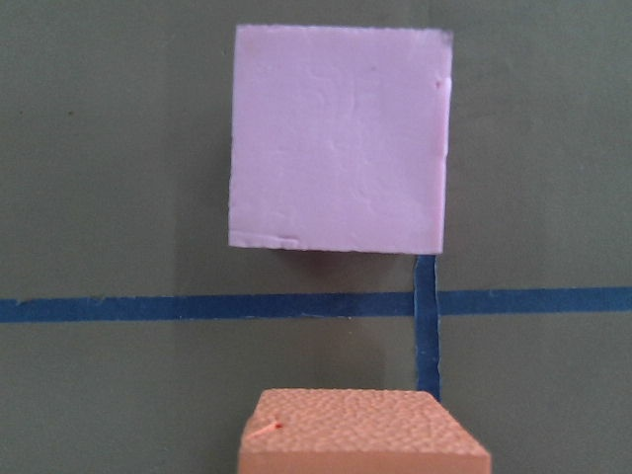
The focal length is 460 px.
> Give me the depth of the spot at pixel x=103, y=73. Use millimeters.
188 mm.
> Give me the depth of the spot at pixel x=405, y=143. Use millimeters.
128 mm.
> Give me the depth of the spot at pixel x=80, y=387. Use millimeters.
187 mm.
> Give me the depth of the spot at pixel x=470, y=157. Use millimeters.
186 mm.
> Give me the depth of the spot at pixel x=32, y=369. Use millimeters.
188 mm.
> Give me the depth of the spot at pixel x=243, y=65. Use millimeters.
128 mm.
